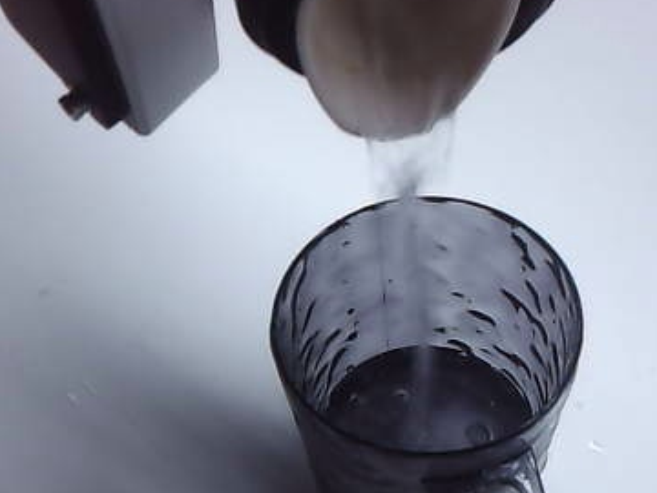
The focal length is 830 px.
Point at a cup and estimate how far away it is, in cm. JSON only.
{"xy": [427, 318], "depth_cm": 26.8}
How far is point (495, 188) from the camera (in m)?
0.35
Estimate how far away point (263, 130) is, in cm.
38.0
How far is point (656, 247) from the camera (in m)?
0.33
